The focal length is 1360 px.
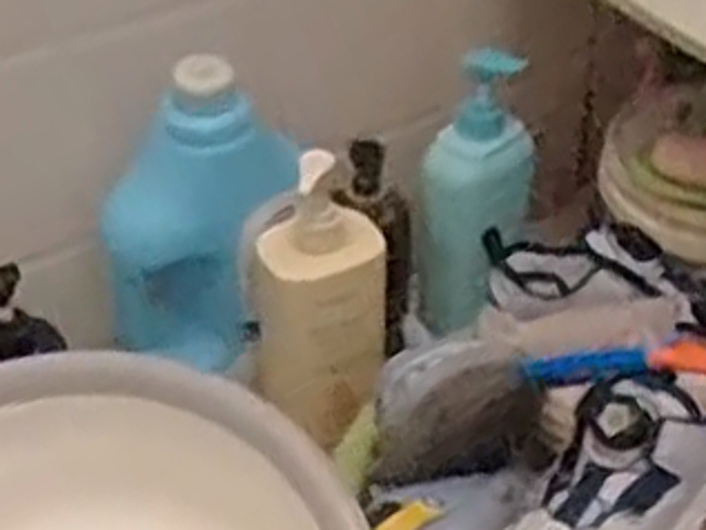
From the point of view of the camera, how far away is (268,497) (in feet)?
2.590

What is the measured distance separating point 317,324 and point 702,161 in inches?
11.70

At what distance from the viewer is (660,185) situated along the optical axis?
0.970 meters

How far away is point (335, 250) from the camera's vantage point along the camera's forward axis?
90.3 cm

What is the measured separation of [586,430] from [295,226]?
293 millimetres

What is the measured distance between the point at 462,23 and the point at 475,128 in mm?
166

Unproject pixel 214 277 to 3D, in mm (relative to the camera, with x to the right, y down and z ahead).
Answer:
(-95, 9, 941)

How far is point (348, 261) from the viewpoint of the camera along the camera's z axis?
0.899m

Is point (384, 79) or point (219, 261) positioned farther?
point (384, 79)

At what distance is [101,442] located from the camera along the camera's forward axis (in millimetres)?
787

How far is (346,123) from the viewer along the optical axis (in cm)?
106.1

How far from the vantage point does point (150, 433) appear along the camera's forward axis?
31.16 inches

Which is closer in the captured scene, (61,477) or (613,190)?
(61,477)

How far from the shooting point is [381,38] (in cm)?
105.3

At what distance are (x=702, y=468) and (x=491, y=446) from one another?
190 millimetres

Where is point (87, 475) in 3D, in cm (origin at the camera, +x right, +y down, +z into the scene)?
(-15.3, 12.2, 78.5)

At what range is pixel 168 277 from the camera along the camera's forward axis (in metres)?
0.934

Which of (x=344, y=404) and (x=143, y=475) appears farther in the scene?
(x=344, y=404)

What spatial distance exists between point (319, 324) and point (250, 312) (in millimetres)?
63

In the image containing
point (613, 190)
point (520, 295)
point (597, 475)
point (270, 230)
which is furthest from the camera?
point (613, 190)

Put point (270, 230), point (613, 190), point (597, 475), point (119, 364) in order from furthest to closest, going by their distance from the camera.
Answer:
1. point (613, 190)
2. point (270, 230)
3. point (119, 364)
4. point (597, 475)

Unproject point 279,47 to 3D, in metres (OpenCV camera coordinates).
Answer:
(-0.054, -0.160, 1.003)

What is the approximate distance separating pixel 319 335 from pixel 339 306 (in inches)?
0.94
